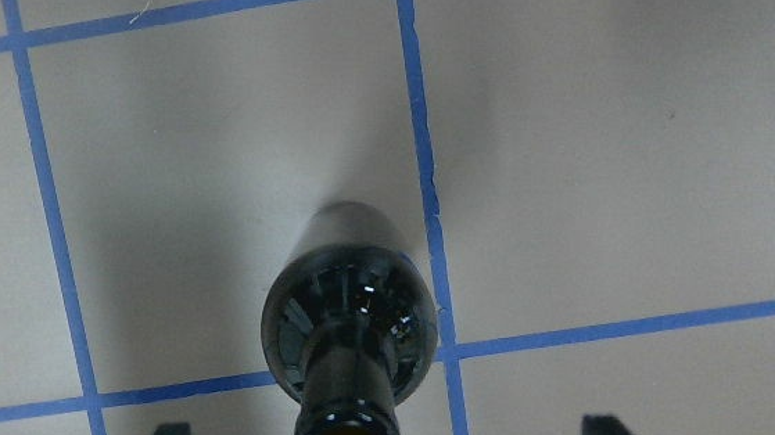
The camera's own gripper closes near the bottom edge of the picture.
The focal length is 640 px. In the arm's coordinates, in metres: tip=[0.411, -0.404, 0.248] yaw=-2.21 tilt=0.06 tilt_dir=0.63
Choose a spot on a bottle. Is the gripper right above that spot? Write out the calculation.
Bottle: at (347, 334)
Where the gripper would land: (382, 420)
Error right in the picture ≈ -0.011 m
Error up in the picture ≈ 0.007 m
Picture right, in the arm's axes = (cos(yaw), sin(yaw)) = (cos(-2.21), sin(-2.21)) = (-0.597, -0.803)
Picture up, in the arm's axes = (-sin(yaw), cos(yaw)) = (0.803, -0.597)
Move = error right × picture right + error up × picture up = -0.011 × (-0.597, -0.803) + 0.007 × (0.803, -0.597) = (0.012, 0.005) m
Goal = tip + move = (0.411, -0.404) + (0.012, 0.005) = (0.423, -0.399) m
Distance to move = √(0.012² + 0.005²) = 0.013 m
Lined up (within 0.02 m)? 0.013 < 0.02, so yes
